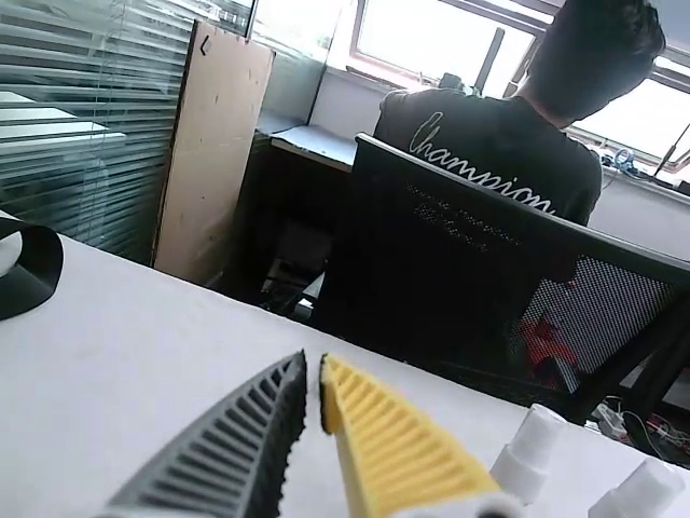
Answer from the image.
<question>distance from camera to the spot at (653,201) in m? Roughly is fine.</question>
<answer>2.0 metres.</answer>
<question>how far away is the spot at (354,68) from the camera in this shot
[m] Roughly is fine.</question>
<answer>2.1 metres.</answer>
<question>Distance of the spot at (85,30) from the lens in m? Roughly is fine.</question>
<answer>0.7 metres.</answer>
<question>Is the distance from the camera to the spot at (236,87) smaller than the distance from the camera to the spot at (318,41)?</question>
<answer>Yes.</answer>
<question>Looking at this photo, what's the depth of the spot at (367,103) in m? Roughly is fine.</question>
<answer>2.0 metres.</answer>
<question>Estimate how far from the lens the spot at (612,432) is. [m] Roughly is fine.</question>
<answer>1.9 metres.</answer>
